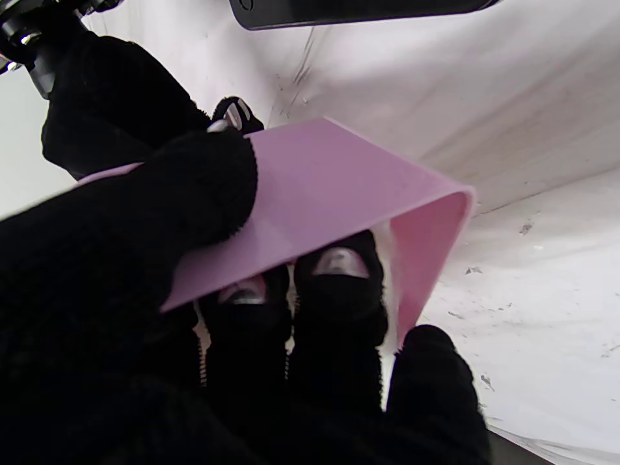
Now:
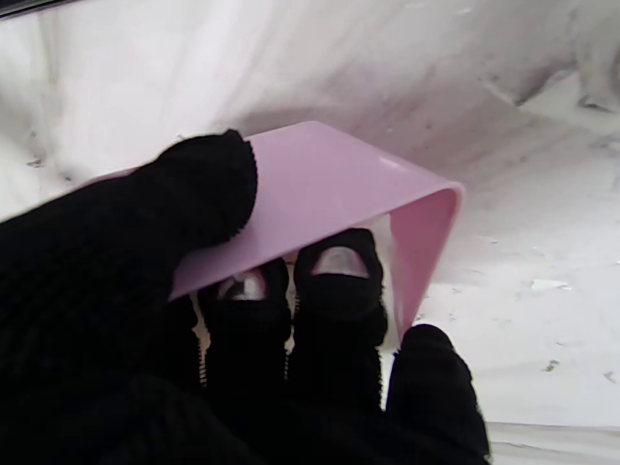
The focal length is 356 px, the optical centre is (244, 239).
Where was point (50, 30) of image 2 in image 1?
[316, 39]
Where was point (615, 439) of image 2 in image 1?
out of view
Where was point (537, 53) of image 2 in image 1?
out of view
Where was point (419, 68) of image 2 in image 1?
out of view
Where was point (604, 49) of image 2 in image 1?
out of view
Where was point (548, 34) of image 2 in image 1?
out of view
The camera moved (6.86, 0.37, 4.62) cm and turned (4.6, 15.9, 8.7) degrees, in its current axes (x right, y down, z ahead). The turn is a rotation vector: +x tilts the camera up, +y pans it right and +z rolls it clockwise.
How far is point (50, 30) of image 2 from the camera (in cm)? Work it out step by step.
Match in image 1: (316, 39)
Lens distortion: small
With the camera's turn undone = (316, 39) rotated by (-4.6, -15.9, -8.7) degrees = (188, 75)
Parallax in x = 188 − 50 = 138 px
Pixels from centre = 188 − 244 = -56 px
Depth = (focal length × move right − pixels from centre × move ahead) / parallax = (356 × 6.86 − (-56) × 4.62) / 138 = (2442.16 − (-258.72)) / 138 = 2700.88 / 138 = 19.6 cm
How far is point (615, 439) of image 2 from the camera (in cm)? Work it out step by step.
Match in image 1: out of view, so can't triangulate
Depth by eye ≈ 21.3 cm
